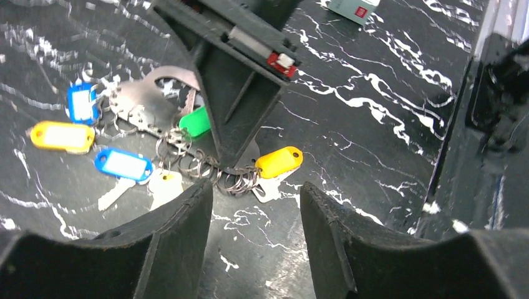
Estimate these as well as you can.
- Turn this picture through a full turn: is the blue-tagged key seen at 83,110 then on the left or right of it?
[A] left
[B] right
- [A]
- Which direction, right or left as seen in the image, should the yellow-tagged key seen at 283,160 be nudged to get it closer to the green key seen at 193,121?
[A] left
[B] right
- [A]
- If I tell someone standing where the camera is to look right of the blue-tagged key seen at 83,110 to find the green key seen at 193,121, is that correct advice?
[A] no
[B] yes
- [B]
